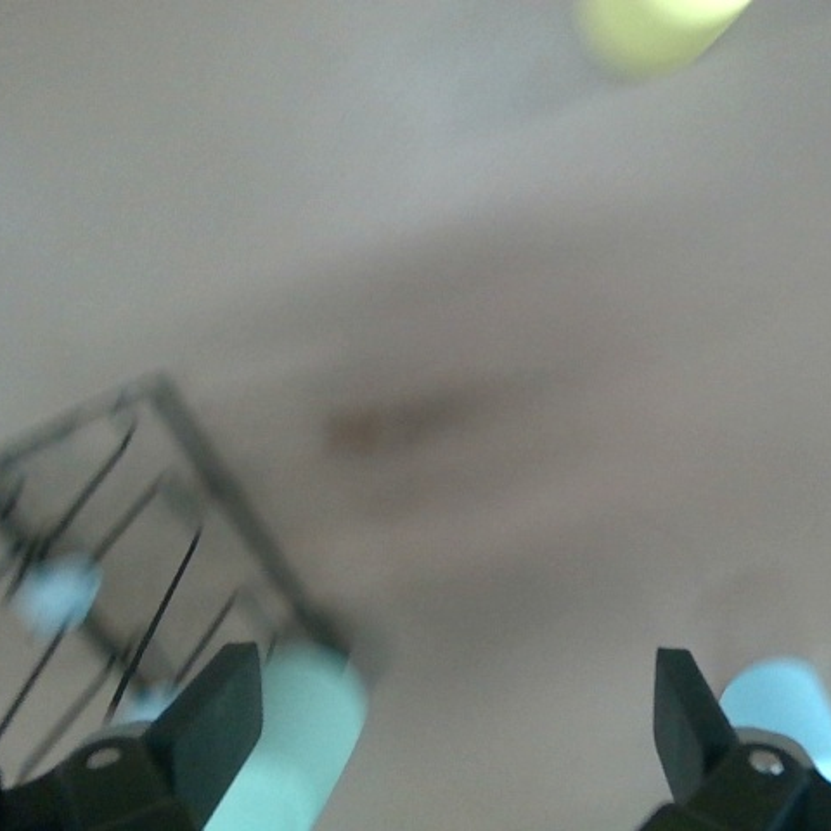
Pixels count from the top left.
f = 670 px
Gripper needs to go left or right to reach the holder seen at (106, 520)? left
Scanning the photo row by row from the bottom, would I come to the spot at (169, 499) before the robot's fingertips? no
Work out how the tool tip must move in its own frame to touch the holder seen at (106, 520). left 234 mm, down 31 mm, forward 245 mm
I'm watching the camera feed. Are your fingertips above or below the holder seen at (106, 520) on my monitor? below
